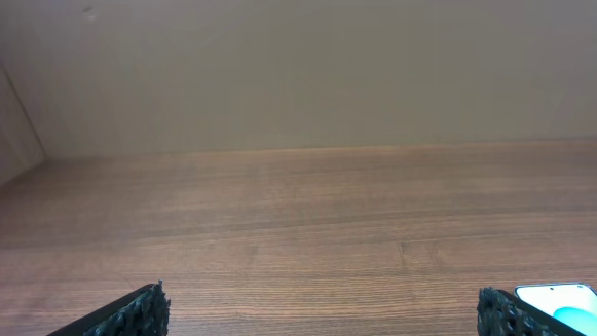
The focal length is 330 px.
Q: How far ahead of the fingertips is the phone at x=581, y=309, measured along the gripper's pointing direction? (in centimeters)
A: About 13.5 cm
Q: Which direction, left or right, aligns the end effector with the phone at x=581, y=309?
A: Right
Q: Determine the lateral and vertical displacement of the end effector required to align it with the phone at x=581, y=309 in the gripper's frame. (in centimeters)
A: 21.5 cm to the right; 14.5 cm down
